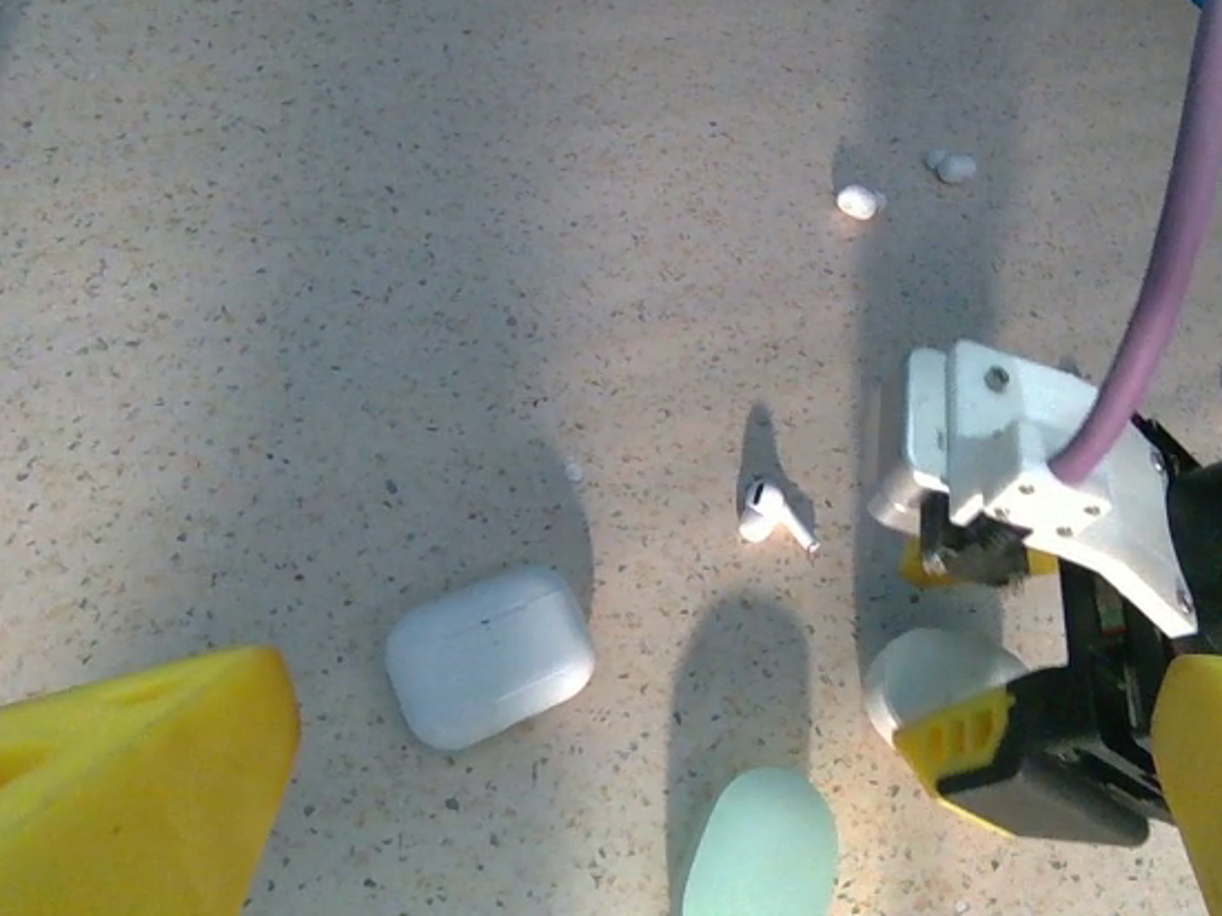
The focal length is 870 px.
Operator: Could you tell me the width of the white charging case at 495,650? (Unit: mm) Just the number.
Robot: 58
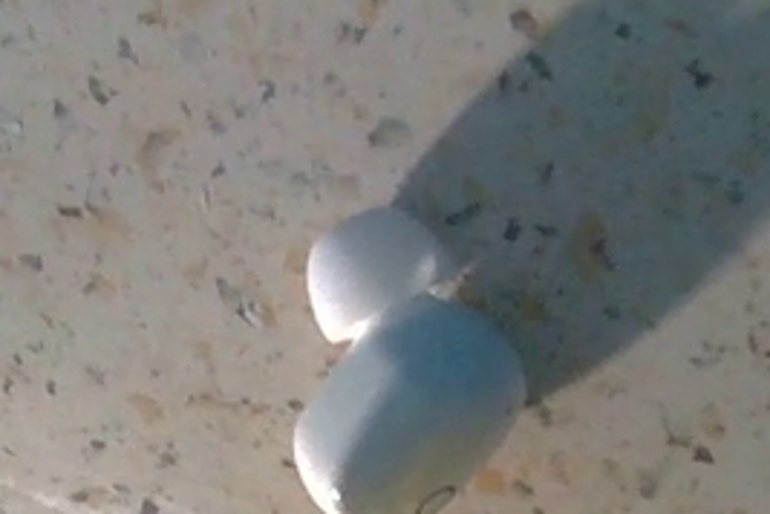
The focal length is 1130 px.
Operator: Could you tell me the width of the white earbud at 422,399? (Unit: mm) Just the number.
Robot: 19
